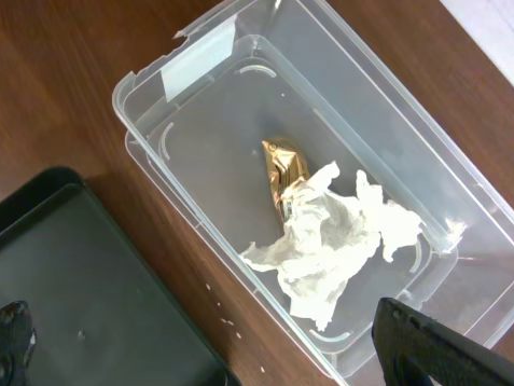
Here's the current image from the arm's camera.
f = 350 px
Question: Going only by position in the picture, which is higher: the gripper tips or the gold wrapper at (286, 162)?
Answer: the gold wrapper at (286, 162)

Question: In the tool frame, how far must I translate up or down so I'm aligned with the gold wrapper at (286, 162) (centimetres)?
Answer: down by 5

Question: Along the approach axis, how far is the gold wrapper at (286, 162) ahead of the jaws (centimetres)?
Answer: 24

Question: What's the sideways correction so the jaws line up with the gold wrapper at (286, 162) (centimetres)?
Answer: right by 8

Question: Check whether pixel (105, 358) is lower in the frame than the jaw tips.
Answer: yes

